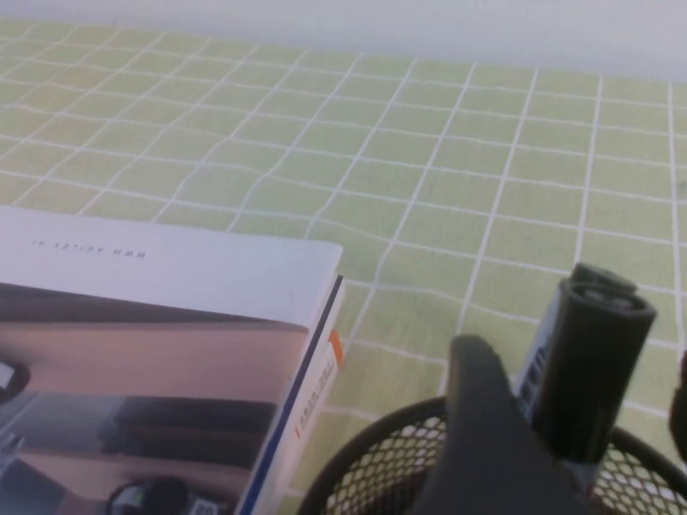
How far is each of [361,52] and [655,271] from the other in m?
0.35

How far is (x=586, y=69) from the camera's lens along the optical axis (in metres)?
0.54

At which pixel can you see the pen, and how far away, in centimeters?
(584, 377), 12.2 centimeters

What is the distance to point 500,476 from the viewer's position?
0.08 metres

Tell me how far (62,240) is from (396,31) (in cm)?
39.8

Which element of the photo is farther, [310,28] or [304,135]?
[310,28]

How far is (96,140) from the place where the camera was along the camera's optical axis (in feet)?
1.54

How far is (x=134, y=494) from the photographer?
7.06 inches

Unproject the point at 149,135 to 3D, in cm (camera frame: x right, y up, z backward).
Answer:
(-13.5, 9.4, -47.5)

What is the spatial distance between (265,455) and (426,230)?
0.22 m

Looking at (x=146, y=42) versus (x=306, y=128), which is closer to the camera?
(x=306, y=128)

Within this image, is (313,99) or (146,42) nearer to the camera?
(313,99)

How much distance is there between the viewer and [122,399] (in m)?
0.20

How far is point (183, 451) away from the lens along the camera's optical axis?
189mm

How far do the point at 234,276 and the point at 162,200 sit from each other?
0.610 ft

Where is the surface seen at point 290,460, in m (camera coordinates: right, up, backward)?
(-0.018, -0.078, -0.258)

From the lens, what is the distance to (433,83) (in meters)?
0.54

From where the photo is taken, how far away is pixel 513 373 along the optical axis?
29.7 cm
